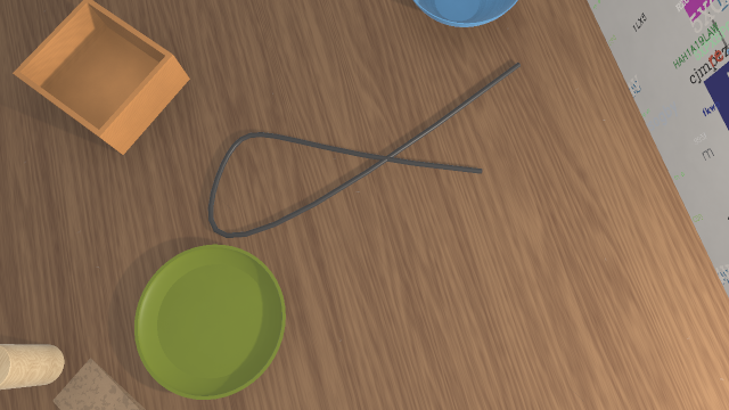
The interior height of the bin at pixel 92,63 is 4 cm.
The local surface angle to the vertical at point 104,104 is 90°.
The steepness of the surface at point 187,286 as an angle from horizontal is 0°.
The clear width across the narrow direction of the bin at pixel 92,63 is 9 cm.
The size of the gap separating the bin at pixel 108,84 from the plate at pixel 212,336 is 12 cm.
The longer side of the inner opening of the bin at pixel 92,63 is 10 cm.
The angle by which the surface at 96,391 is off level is 8°.
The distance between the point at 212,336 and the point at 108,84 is 28 cm.
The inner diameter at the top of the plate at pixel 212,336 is 13 cm.
